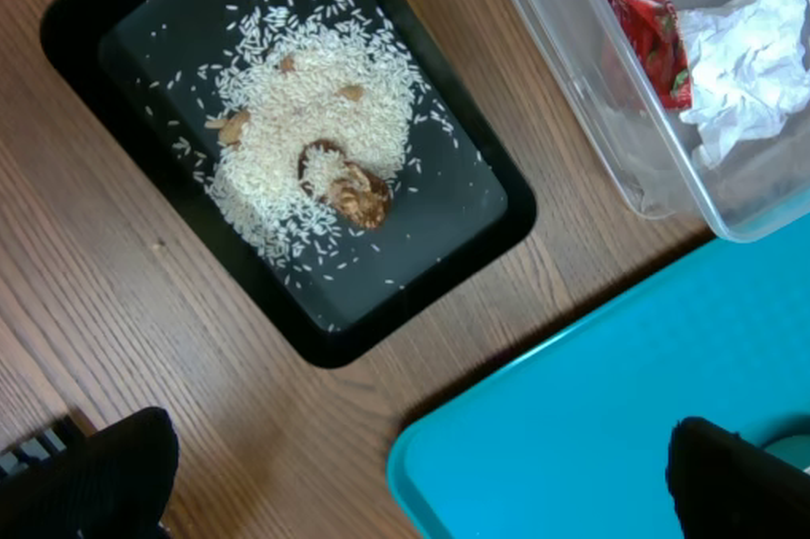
<question>How deep is the teal tray at (764, 339) relative to the fingertips, in the gripper's pointing direction (inches)?</question>
<answer>10.4</answer>
<question>Is the teal tray at (764, 339) sitting left or right of the fingertips?</question>
<answer>right</answer>
<question>Estimate how much forward motion is left before the fingertips draw even with the black tray at (460, 221). Report lengths in inches.</question>
<answer>10.6</answer>
<question>How big is the sideways gap from the hand to the black tray at (460, 221), and which way (inches)? Positive means right.</question>
<answer>1.0</answer>
